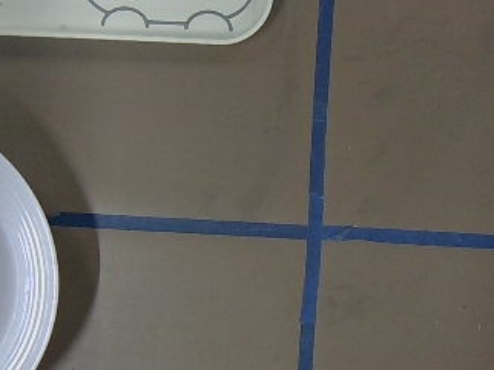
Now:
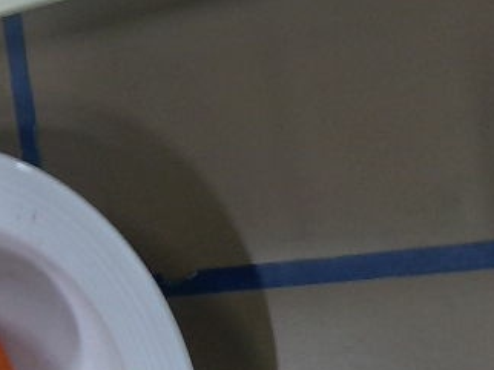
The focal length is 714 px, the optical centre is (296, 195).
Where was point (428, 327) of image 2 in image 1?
[188, 260]
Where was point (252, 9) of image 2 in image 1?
[123, 72]
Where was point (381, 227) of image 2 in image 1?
[172, 204]
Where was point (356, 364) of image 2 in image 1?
[145, 275]
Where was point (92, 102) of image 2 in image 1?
[11, 99]
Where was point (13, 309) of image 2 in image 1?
out of view
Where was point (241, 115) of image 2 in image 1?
[105, 128]
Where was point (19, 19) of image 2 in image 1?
out of view
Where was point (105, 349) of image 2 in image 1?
out of view
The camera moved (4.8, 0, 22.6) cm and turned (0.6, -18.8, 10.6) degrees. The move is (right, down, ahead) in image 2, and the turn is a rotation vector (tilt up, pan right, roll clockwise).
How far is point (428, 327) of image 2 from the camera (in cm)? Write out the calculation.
In image 1: (188, 260)
Lens distortion: small
Corrected for the turn = (188, 260) rotated by (-0.6, 18.8, -10.6) degrees = (438, 265)
Disparity in y = 265 - 327 = -62 px
Pixels from centre = 265 - 195 = 70 px
Depth = (focal length · move down - pixels from centre · move ahead) / disparity = (714 · 0 - 70 · 22.6) / (-62) = (0 - 1582) / (-62) = -1582 / (-62) = 25.5 cm
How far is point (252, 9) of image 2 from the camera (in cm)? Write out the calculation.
In image 1: (123, 72)
Lens distortion: small
Corrected for the turn = (123, 72) rotated by (-0.6, 18.8, -10.6) degrees = (341, 95)
Disparity in x = 341 - 252 = 89 px
Pixels from centre = 341 - 296 = 45 px
Depth = (focal length · move right - pixels from centre · move ahead) / disparity = (714 · 4.8 - 45 · 22.6) / 89 = (3427.2 - 1017) / 89 = 2410.2 / 89 = 27.1 cm
